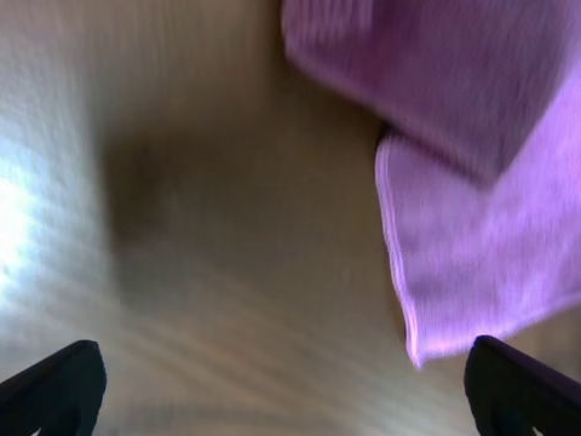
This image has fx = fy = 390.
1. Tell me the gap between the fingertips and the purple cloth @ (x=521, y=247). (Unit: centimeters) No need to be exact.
Close to 16cm.
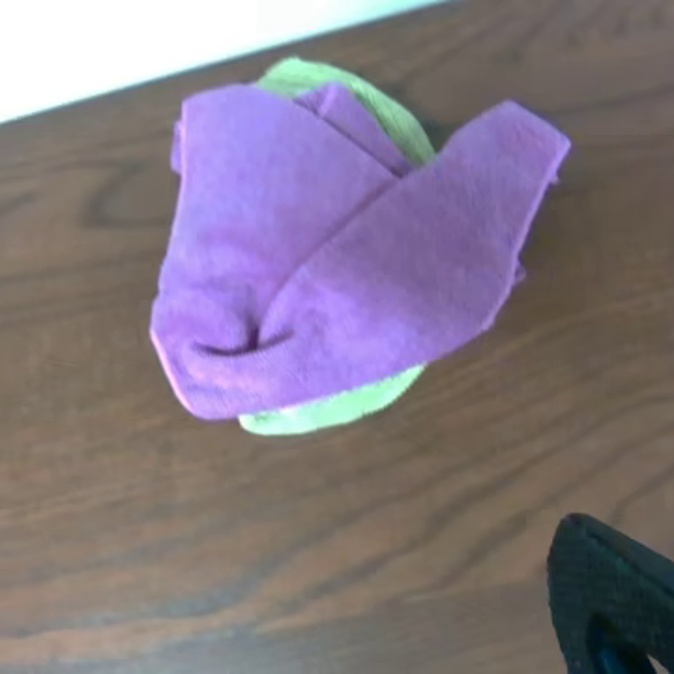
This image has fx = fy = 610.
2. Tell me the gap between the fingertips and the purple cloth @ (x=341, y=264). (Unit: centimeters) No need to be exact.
Close to 21cm.
